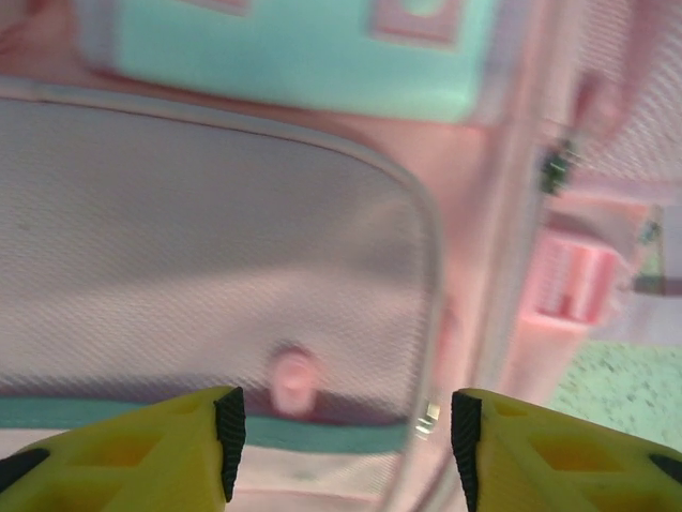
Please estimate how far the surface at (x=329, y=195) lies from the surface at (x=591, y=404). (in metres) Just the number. 0.179
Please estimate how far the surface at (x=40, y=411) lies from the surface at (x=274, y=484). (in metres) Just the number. 0.072
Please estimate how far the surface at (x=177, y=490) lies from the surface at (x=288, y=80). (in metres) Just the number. 0.102
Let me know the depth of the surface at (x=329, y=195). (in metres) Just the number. 0.124
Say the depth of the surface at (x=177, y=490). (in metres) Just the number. 0.060
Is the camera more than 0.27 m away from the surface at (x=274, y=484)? No.
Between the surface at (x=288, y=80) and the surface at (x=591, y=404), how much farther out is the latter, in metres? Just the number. 0.089
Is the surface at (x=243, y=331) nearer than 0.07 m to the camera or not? No.
